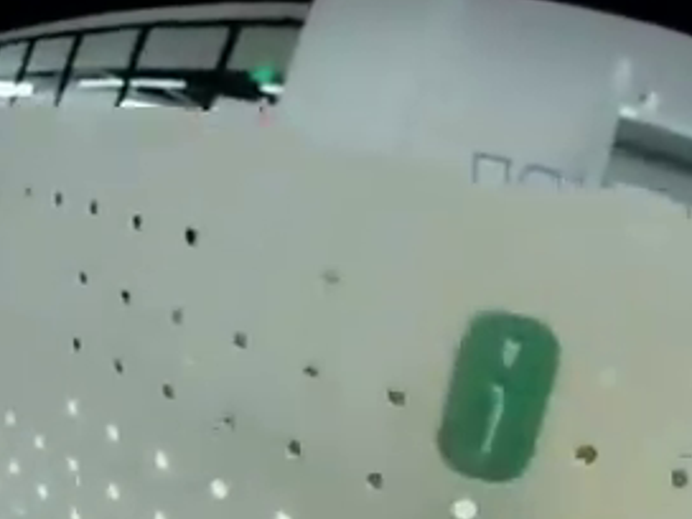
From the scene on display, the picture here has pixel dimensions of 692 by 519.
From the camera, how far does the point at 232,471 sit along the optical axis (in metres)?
0.161

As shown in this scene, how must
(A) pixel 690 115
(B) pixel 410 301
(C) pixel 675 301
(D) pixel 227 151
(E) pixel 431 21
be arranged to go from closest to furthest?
(C) pixel 675 301 → (B) pixel 410 301 → (D) pixel 227 151 → (A) pixel 690 115 → (E) pixel 431 21

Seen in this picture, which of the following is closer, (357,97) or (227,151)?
(227,151)

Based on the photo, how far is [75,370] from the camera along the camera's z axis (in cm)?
19.2

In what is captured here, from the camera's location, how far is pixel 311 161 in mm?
151

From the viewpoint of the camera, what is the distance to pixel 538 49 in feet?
8.158

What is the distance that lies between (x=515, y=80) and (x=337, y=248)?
8.769 ft

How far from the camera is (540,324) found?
0.410 ft

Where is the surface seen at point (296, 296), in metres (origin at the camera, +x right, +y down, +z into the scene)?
(-0.014, 0.010, 0.152)

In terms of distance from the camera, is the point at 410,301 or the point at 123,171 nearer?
the point at 410,301

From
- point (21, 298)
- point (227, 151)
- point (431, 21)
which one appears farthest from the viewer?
point (431, 21)

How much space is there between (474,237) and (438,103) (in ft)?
8.772

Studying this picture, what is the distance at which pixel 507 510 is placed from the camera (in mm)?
126

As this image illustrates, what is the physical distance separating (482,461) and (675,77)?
2756mm

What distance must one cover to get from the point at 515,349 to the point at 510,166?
2.545 m

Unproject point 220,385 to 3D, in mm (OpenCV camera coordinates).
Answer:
(-40, 38, 162)

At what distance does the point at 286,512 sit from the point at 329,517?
0.049ft

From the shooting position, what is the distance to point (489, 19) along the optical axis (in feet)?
8.480

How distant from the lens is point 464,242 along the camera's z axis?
0.133 metres

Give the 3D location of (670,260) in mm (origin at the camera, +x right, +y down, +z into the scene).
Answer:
(77, -1, 113)

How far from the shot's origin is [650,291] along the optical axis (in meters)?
0.115

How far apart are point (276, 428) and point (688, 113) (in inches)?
106.63

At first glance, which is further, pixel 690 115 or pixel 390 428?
pixel 690 115
